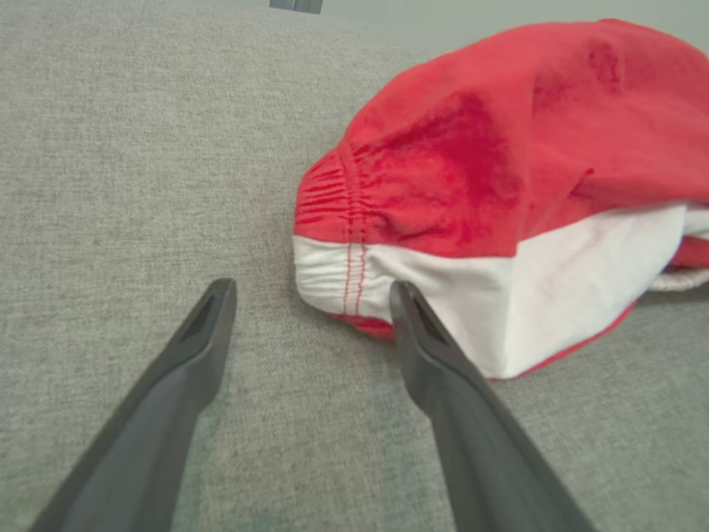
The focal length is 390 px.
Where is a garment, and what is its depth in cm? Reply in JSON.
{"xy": [553, 177], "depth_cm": 11.6}
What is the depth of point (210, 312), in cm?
9.1
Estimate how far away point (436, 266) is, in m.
0.104
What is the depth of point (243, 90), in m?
0.183
